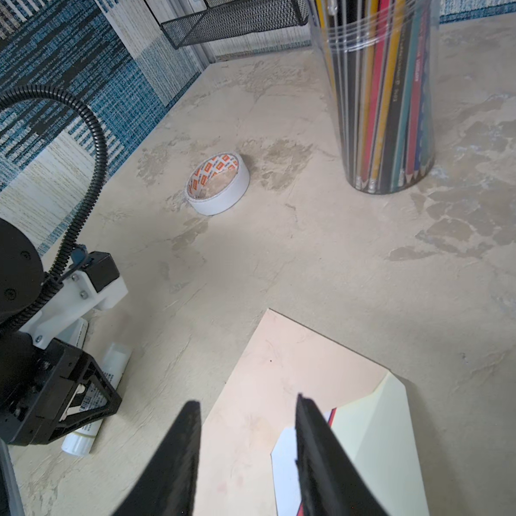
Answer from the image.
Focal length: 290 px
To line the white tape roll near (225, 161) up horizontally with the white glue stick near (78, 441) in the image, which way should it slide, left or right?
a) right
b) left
b
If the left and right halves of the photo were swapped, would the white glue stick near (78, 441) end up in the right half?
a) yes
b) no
a
